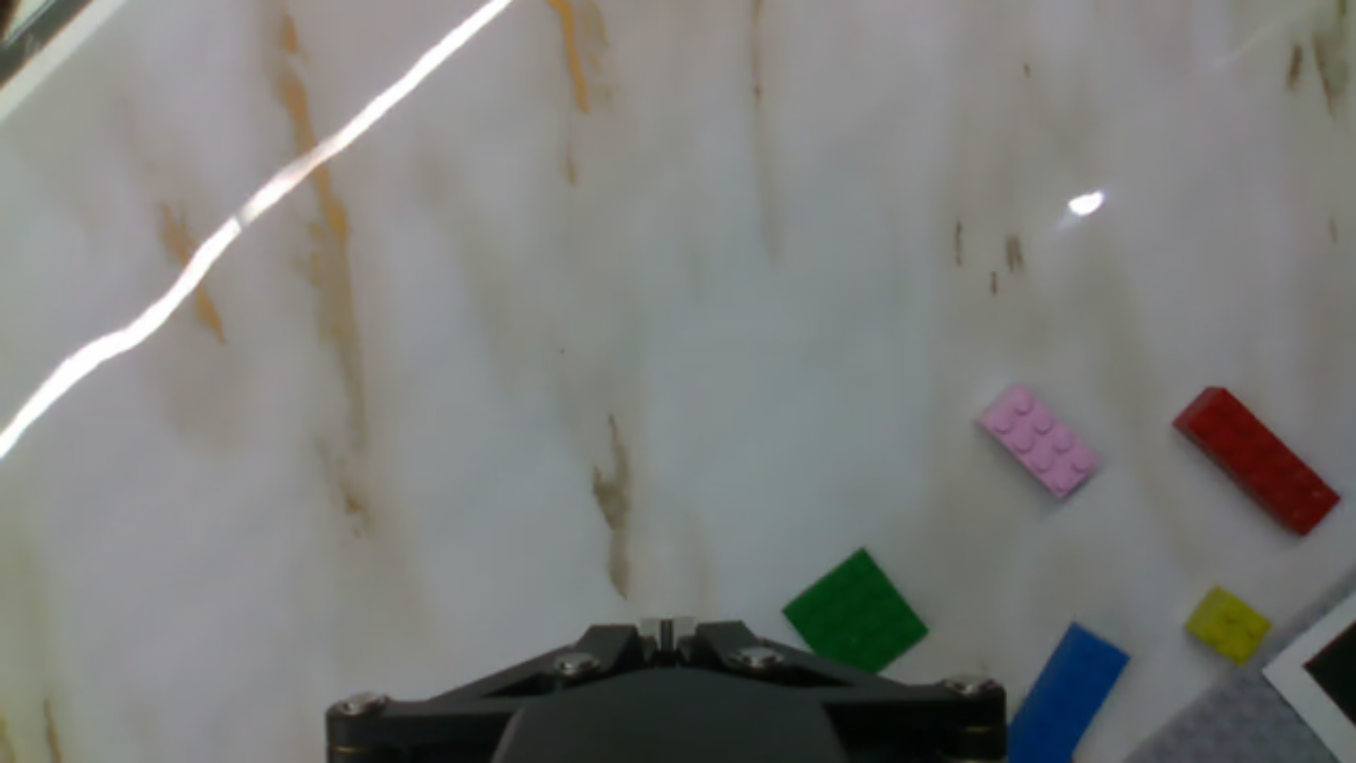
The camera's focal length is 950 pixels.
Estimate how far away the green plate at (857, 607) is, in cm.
29.0
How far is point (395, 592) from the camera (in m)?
0.302
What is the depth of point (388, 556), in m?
0.302
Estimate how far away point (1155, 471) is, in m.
0.292
